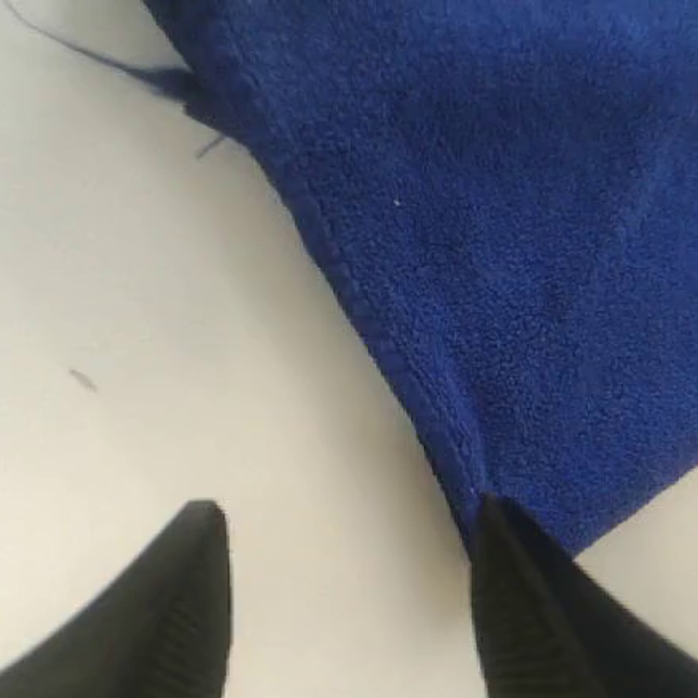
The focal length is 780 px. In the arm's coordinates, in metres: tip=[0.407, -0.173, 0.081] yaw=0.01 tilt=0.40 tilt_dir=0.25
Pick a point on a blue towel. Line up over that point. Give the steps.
Blue towel: pixel (571, 211)
Going straight down, the gripper lands at: (227, 405)
Gap right in the image ≈ 0.082 m
Gap up in the image ≈ 0.044 m
Image right, in the arm's axes = (cos(yaw), sin(yaw)) = (cos(0.01), sin(0.01)) = (1.000, 0.010)
Image up, in the arm's axes = (-sin(yaw), cos(yaw)) = (-0.010, 1.000)
Move = gap right × image right + gap up × image up = 0.082 × (1.000, 0.010) + 0.044 × (-0.010, 1.000) = (0.082, 0.045) m
Target = tip + move = (0.407, -0.173) + (0.082, 0.045) = (0.489, -0.128) m
Distance to move = √(0.082² + 0.045²) = 0.094 m
Lined up already (within 0.02 m)? 0.094 ≥ 0.02, so no
